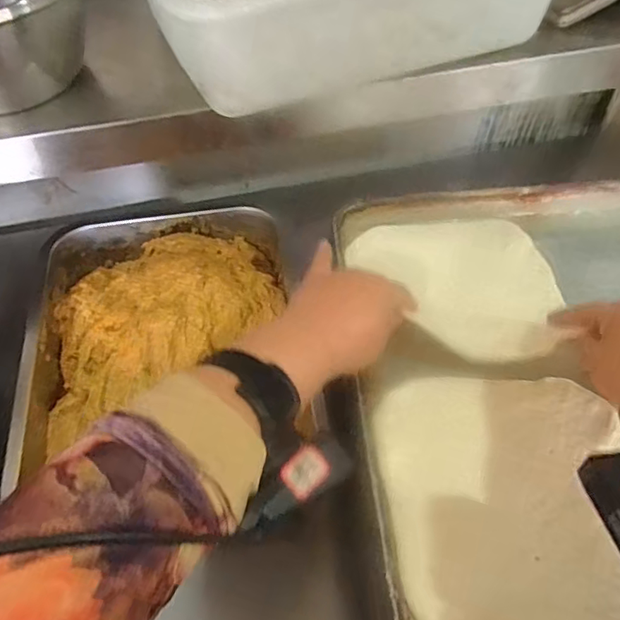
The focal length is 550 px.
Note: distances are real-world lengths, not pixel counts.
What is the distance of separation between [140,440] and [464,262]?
1.261 ft

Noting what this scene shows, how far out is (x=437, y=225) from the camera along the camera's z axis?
576 mm

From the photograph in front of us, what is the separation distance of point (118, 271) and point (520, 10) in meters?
0.432

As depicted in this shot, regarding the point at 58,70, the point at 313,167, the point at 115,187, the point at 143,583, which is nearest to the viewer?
the point at 143,583

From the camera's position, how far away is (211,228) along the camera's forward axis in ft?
2.078

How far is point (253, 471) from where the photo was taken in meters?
0.286

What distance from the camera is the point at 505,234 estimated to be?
560mm

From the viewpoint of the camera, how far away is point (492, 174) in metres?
0.977

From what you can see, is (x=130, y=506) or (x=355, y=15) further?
(x=355, y=15)

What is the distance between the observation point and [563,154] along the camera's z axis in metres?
0.979

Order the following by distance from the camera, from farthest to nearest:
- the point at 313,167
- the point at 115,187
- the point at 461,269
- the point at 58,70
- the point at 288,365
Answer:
1. the point at 313,167
2. the point at 115,187
3. the point at 461,269
4. the point at 58,70
5. the point at 288,365

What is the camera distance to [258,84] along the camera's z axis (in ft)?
1.403

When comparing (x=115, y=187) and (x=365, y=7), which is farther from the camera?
(x=115, y=187)

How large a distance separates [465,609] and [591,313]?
22.8 cm

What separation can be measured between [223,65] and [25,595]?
355 mm

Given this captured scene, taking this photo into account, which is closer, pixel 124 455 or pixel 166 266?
pixel 124 455

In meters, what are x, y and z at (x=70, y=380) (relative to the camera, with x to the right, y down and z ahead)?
(-0.237, 0.071, 0.526)

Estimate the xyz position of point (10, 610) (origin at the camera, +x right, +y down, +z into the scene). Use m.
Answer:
(-0.110, 0.110, 0.186)

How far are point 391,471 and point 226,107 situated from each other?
308 millimetres

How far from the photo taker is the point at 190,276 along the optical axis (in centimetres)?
55.5

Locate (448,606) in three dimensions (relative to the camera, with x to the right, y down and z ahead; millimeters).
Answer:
(87, 190, 346)

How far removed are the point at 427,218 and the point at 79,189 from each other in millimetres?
537

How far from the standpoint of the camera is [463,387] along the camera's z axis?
450 mm
